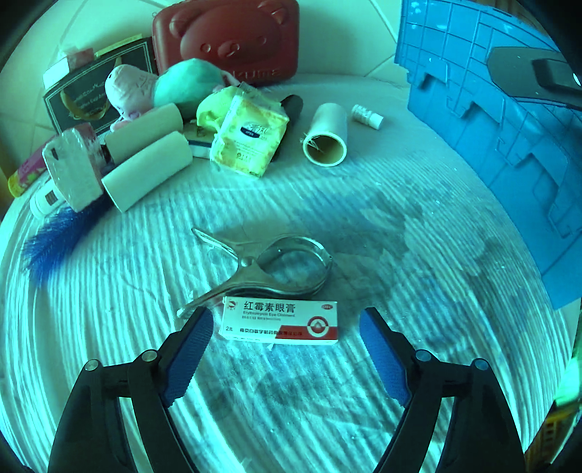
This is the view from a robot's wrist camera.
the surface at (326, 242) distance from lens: 18.4 cm
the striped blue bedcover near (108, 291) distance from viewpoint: 14.9 cm
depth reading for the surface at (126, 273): 16.0 cm
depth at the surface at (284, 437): 10.4 cm
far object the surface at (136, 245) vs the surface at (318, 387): the surface at (136, 245)
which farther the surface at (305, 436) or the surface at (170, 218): the surface at (170, 218)
